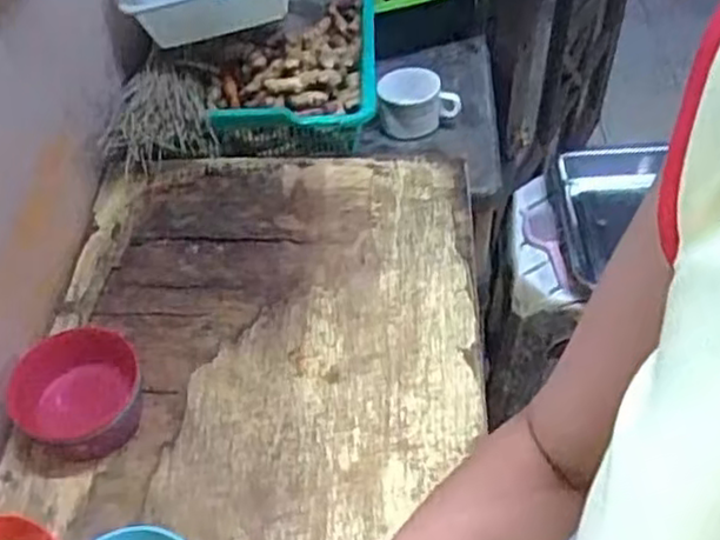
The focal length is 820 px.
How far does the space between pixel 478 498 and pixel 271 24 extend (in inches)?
33.09

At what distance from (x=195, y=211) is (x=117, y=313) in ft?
0.545

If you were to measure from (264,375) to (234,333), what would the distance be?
0.238ft

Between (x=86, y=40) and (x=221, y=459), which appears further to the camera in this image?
(x=86, y=40)

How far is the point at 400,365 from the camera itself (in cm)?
80.1

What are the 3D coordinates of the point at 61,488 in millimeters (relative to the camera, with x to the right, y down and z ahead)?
(-268, 197, 719)

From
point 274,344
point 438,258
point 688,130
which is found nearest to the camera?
point 688,130

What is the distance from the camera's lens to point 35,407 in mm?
743

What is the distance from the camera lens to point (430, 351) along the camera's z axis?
814 millimetres

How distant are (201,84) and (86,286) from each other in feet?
1.174

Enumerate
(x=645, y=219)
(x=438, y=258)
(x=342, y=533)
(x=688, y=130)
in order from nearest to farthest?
(x=688, y=130) → (x=645, y=219) → (x=342, y=533) → (x=438, y=258)

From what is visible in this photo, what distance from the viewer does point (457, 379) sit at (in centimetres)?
79.1

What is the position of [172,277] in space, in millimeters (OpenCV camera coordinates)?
(-206, 8, 888)

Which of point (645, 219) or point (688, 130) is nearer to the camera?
point (688, 130)

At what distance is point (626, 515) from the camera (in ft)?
0.828

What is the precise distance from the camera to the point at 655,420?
0.258 metres

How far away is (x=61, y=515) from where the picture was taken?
0.701m

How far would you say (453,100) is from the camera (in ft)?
3.730

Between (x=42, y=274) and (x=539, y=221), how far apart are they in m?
0.790

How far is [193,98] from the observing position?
107.9 centimetres

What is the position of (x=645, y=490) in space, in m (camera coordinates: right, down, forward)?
(0.084, 0.065, 0.249)

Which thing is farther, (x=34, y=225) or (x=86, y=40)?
(x=86, y=40)

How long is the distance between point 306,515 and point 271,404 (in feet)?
0.391
